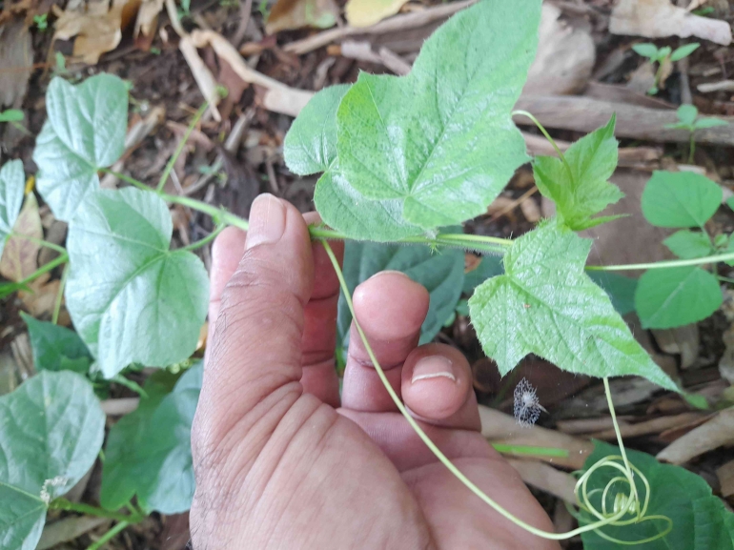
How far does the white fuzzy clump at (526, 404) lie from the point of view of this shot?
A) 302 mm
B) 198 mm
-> B) 198 mm
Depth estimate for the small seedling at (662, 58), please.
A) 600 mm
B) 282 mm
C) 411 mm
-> B) 282 mm
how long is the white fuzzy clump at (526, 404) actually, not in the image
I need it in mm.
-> 16 mm
